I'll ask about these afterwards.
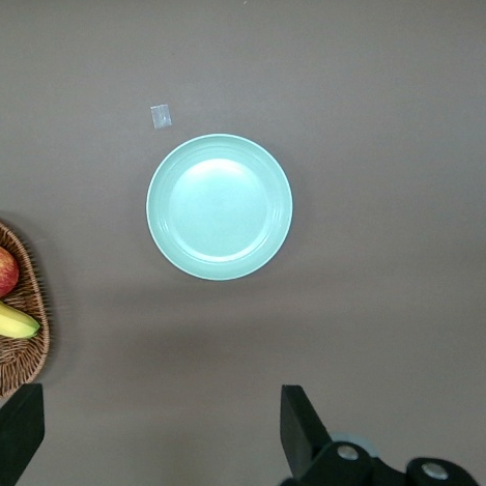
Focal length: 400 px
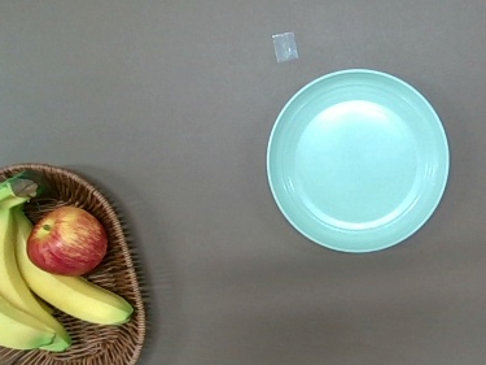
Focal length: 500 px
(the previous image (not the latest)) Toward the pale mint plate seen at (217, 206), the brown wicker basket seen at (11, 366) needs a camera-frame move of 30.9 cm right, 23.7 cm up and 4.0 cm back.
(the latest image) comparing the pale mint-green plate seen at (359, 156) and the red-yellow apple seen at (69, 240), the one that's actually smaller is the red-yellow apple.
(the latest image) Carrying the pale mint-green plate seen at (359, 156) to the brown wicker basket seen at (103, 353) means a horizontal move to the left in the frame.
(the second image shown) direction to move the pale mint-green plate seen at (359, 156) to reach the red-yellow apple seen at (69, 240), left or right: left
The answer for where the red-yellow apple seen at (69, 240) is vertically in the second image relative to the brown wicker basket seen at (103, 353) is up.
